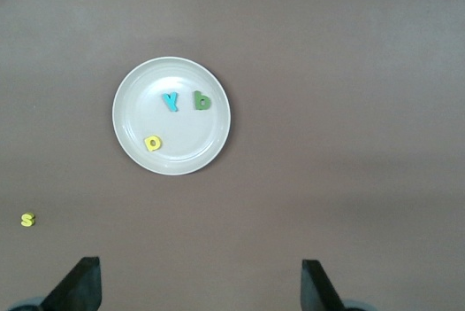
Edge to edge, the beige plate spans 20 cm.
